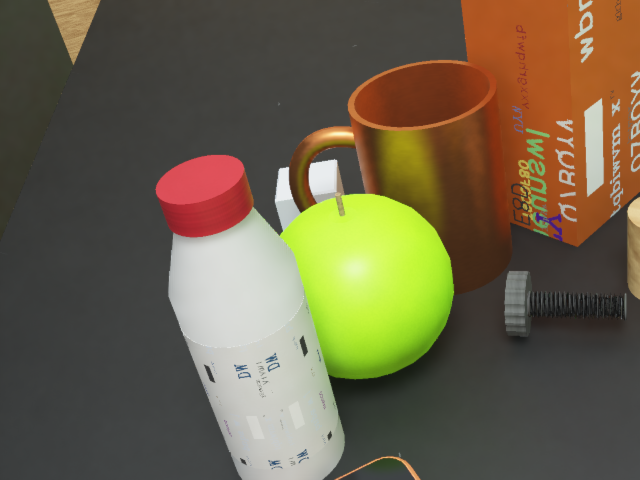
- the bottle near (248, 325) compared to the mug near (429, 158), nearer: the bottle
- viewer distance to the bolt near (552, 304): 372 mm
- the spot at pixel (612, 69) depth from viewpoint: 394 mm
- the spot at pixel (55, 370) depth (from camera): 431 mm
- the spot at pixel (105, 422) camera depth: 393 mm
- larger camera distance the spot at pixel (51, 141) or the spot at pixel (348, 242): the spot at pixel (51, 141)
